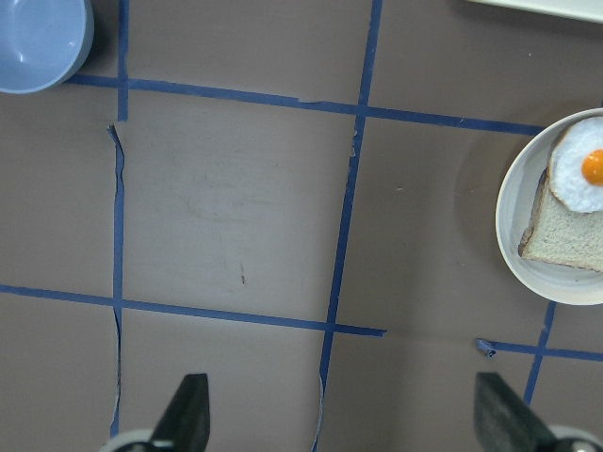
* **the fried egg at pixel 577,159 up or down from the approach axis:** up
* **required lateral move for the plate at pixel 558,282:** right
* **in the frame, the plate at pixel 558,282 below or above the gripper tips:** above
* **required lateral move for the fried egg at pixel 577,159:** right
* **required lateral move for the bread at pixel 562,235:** right
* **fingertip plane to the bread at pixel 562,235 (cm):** 28.7
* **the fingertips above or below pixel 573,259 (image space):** below
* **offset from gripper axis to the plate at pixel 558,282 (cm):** right: 25.5; down: 3.5
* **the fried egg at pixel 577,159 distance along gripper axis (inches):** 10.6
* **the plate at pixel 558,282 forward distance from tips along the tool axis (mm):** 302
